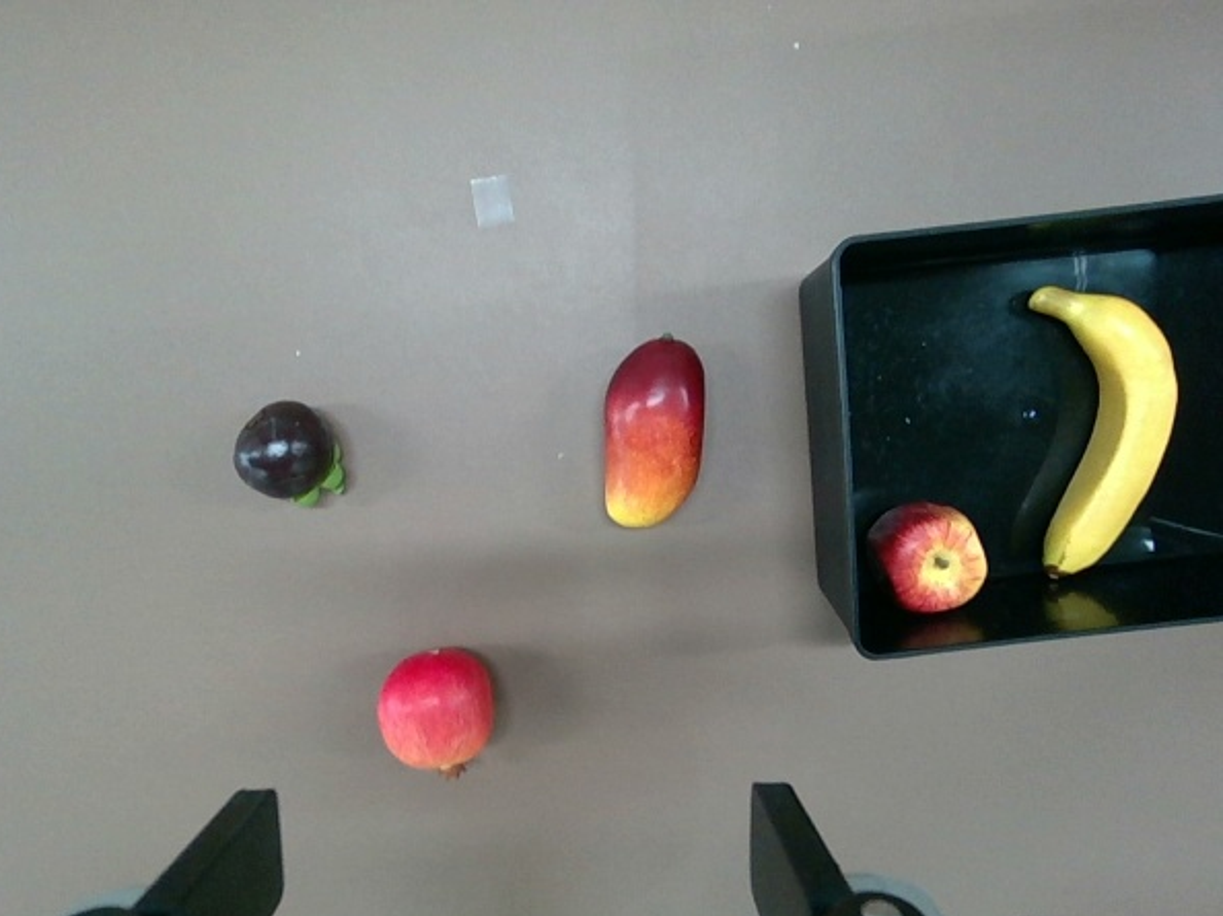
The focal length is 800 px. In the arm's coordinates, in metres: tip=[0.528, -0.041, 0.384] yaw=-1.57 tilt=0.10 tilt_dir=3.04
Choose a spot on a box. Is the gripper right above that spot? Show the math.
Box: at (830, 435)
Where the gripper would land: (561, 485)
Offset right in the image ~ 0.163 m
Offset up in the image ~ 0.038 m
Image right, in the arm's axes = (cos(yaw), sin(yaw)) = (cos(-1.57), sin(-1.57)) = (0.001, -1.000)
Image up, in the arm's axes = (-sin(yaw), cos(yaw)) = (1.000, 0.001)
Move = offset right * image right + offset up * image up = 0.163 * (0.001, -1.000) + 0.038 * (1.000, 0.001) = (0.038, -0.163) m
Goal = tip + move = (0.528, -0.041) + (0.038, -0.163) = (0.566, -0.204) m
Length of the move = sqrt(0.038**2 + (-0.163)**2) = 0.167 m
Lined up (within 0.02 m)? 0.167 >= 0.02, so no
